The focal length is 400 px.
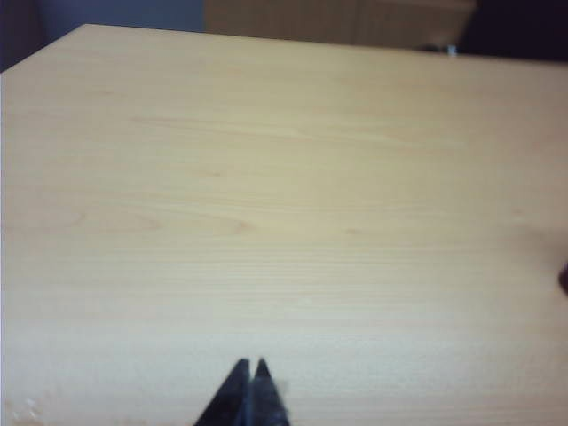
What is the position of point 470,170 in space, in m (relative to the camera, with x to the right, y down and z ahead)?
(0.195, -0.047, 0.441)

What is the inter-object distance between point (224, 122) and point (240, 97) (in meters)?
0.085

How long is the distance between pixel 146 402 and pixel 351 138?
36.1 centimetres

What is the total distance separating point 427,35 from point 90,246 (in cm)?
143.4

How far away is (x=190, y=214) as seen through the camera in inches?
13.31

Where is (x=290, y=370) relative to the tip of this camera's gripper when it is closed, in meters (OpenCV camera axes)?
(0.009, 0.051, 0.135)

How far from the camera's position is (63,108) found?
0.478 m

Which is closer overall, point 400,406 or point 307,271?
point 400,406

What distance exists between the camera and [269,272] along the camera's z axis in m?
0.291

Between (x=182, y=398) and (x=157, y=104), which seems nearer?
(x=182, y=398)

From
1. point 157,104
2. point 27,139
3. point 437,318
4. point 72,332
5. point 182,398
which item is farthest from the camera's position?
point 157,104

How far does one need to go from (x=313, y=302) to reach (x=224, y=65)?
506 mm

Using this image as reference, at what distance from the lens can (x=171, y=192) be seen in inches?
14.26

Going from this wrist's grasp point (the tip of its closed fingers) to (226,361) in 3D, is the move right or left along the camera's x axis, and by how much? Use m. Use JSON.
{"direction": "left", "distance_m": 0.028}

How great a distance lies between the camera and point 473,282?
0.300 meters

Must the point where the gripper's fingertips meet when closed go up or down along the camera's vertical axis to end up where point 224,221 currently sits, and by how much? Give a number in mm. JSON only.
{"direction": "up", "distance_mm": 32}

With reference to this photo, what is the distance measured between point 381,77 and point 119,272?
55.1 centimetres

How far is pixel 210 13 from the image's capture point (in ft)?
4.714

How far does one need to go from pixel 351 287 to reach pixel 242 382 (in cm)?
20.5

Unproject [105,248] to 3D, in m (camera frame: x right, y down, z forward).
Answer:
(-0.137, 0.026, 0.297)

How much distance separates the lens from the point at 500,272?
312 millimetres

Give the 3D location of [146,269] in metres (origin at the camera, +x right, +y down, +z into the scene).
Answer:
(-0.102, 0.039, 0.284)

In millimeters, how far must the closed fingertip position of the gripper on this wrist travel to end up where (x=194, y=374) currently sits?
146

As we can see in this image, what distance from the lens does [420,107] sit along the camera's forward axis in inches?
22.89

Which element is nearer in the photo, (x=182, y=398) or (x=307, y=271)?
(x=182, y=398)

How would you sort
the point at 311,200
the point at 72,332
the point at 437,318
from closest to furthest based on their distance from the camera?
the point at 72,332, the point at 437,318, the point at 311,200

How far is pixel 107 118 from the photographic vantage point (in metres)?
0.467
